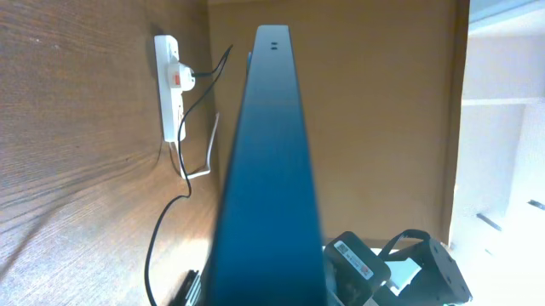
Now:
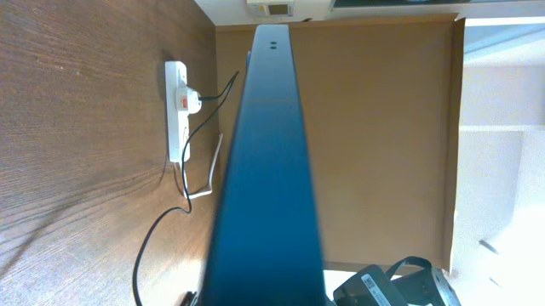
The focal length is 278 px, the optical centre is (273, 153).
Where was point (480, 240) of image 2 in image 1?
[478, 214]
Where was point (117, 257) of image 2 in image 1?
[114, 238]
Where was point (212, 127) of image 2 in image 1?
[208, 104]
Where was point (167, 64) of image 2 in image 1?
[156, 38]
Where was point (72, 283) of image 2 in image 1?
[68, 266]
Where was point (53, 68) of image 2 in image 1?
[27, 40]
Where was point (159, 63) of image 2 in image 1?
[148, 37]
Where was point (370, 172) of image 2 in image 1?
[369, 149]
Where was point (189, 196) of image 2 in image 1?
[187, 177]
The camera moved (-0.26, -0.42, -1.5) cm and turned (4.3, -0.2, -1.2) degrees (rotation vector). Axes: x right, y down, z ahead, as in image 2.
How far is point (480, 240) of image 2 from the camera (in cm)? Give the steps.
Match in image 1: (478, 214)
Lens distortion: small
Without the rotation = (478, 214) rotated by (-4.3, 0.2, 1.2) degrees = (482, 241)
Disparity in x = 482 - 480 = 2 px, too small to triangulate
Depth by eye ≈ 254.1 cm
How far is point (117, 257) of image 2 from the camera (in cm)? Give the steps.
Match in image 1: (114, 238)
Lens distortion: small
Without the rotation = (114, 238) rotated by (-4.3, 0.2, 1.2) degrees = (109, 258)
Disparity in x = 109 - 117 = -8 px, too small to triangulate
Depth by eye ≈ 39.3 cm
